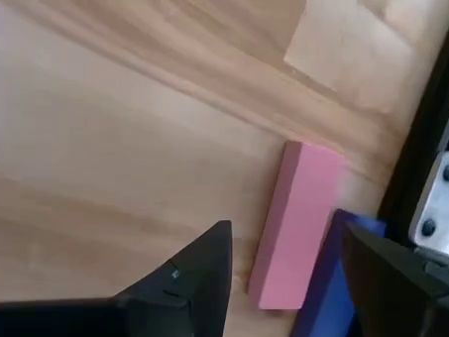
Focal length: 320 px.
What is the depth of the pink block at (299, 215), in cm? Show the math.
Real span ≈ 8.0 cm
Edge pixels: (274, 309), (318, 146)
Apparent span = √((318 − 274)² + (309 − 146)²) = 169 px
Depth = focal length × real span / apparent span = 320 × 8.0 / 169 = 15.1 cm
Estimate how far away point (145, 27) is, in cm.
11.9
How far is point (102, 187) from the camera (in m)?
0.122
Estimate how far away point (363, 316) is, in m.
0.090
